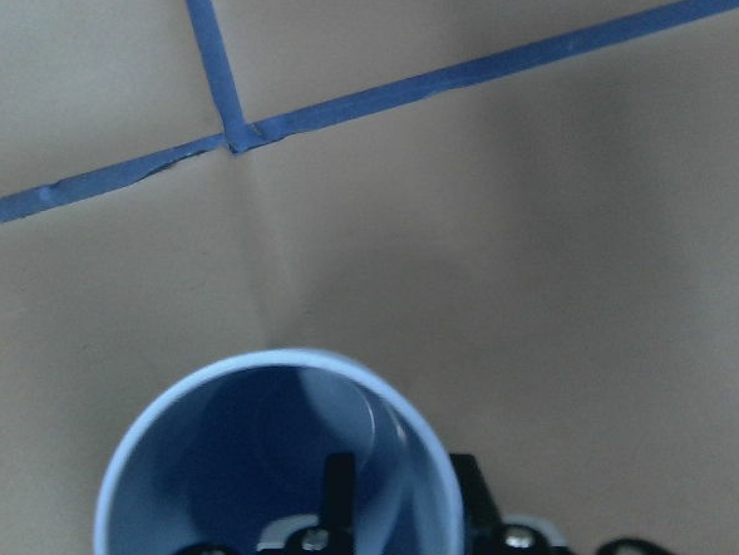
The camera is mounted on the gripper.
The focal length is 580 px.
Please tell me the depth of the spot at (276, 554) as seen from the camera. Report lengths in centimeters. A rough figure will do. Return JSON.
Answer: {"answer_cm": 11}
Depth of the spot at (354, 43) from the viewer in centimeters? A rough figure will do. Return JSON.
Answer: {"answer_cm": 24}
Range to the spot at (458, 177) in centimeters? A rough figure will do. Return JSON.
Answer: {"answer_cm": 23}
Please report the distance between the lens and the spot at (334, 244). Report lengths in centimeters. A rough figure will do. Return JSON.
Answer: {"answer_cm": 23}
How far into the scene is the spot at (217, 165), counting from the camera in centimeters? A rough figure will do. Return JSON.
Answer: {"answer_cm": 23}
Camera-to-spot at (643, 399) range in centimeters? A rough figure will do. Return JSON.
Answer: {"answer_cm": 23}
